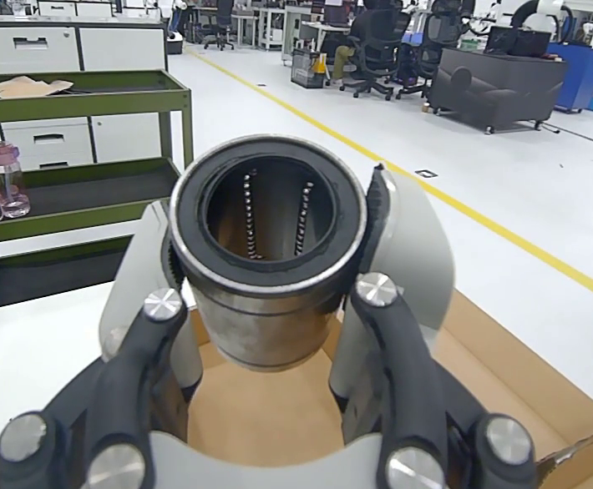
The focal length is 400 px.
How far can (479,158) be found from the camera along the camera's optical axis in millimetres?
2833

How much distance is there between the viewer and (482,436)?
0.236 feet

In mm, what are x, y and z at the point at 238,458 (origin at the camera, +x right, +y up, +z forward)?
(-61, -215, 420)

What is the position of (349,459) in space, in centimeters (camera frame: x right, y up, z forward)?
(0.8, -3.3, 6.5)

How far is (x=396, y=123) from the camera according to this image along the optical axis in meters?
3.451

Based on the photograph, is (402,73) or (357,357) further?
(402,73)

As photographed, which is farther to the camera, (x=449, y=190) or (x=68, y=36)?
(x=449, y=190)

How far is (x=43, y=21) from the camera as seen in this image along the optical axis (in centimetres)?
145.2

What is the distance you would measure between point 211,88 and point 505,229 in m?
3.182

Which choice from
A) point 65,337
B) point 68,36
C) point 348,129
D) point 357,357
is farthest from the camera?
point 348,129

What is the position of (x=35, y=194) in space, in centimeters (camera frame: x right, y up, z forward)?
(-81.4, 15.1, 118.9)

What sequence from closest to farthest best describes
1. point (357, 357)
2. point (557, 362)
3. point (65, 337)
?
point (357, 357) < point (65, 337) < point (557, 362)

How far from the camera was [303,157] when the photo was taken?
0.387ft

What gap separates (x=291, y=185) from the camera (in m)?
0.124

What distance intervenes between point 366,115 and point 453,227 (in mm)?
1923

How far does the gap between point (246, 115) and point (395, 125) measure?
4.213ft

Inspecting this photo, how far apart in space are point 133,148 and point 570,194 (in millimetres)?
2543

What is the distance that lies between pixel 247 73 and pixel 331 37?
1.112 metres

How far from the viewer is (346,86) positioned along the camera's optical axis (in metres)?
4.451

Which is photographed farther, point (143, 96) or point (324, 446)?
point (143, 96)

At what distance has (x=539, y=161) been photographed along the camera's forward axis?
9.341ft

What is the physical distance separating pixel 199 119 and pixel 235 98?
72.5 cm

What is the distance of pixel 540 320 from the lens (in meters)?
1.481
